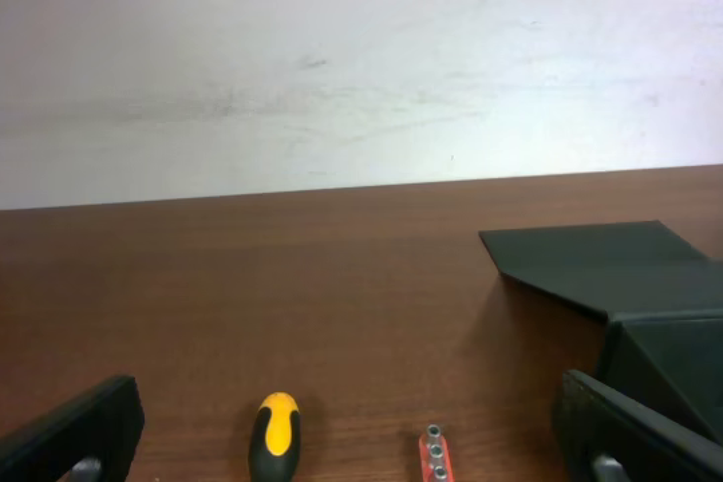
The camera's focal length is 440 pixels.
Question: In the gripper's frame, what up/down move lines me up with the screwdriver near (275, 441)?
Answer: down by 136 mm

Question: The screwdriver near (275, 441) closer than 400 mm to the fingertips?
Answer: yes

